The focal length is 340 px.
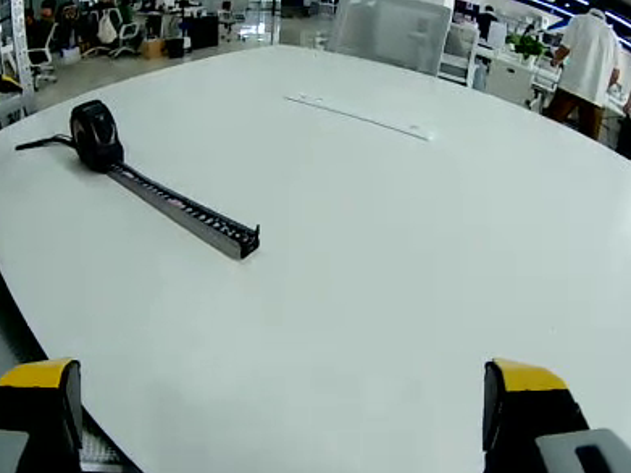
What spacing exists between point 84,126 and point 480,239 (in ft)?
1.629

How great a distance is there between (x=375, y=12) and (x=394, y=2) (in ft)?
0.287

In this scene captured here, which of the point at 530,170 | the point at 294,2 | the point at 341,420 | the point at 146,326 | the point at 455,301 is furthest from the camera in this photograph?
the point at 294,2

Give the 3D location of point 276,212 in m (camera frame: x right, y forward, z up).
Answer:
(-0.040, 0.356, 0.025)

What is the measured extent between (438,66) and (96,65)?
4.675 metres

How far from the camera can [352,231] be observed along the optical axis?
34.5 centimetres

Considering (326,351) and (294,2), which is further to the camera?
(294,2)

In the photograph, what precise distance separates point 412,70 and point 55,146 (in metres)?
1.120

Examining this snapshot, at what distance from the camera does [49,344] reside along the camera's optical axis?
0.632ft

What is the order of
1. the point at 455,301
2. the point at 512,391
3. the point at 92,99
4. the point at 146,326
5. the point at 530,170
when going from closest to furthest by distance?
the point at 512,391 → the point at 146,326 → the point at 455,301 → the point at 530,170 → the point at 92,99

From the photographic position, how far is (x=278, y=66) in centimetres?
88.5

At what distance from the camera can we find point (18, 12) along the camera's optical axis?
60.3cm

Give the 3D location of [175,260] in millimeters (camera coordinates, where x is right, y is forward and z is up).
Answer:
(-123, 284, -23)

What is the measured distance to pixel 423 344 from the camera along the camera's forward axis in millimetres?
249

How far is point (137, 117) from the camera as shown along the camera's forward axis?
1.729 feet

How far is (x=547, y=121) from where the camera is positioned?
882 millimetres

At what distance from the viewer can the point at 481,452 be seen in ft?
0.589

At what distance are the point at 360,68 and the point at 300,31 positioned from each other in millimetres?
4681

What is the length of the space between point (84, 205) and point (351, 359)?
32.1cm

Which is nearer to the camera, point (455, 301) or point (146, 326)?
point (146, 326)

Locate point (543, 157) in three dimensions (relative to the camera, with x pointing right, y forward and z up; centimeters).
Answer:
(50.0, 61.1, 15.5)

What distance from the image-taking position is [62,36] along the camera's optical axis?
11.879ft

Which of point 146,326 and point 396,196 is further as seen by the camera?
point 396,196
